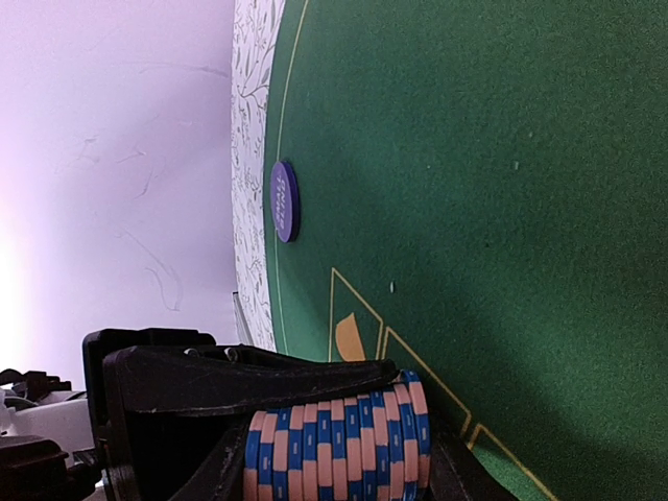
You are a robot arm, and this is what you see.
The blue button located at (284, 200) lies at roughly 19.3 centimeters from the camera.
From the viewpoint of this photo, the point at (480, 239) is 7.0 centimeters away.
The z-distance from the camera to the point at (285, 262) is 22.5 centimeters.
From the camera's viewpoint, the farther of the point at (504, 188) and the point at (56, 365) is the point at (56, 365).
